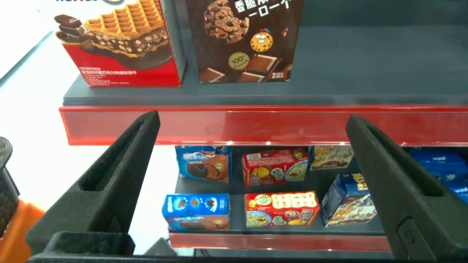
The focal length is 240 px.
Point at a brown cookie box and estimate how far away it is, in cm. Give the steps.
Location: (216, 46)
Endpoints: (194, 41), (296, 41)
Apparent size = 296 - 194 = 102 px
Actual size: about 8.8 cm
Depth = focal length * actual size / apparent size = 240 * 8.8 / 102 = 20.7 cm
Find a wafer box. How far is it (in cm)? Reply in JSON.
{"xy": [118, 35], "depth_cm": 19.7}
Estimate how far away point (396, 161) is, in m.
0.093
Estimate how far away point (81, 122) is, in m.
0.232
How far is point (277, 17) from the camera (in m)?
0.190
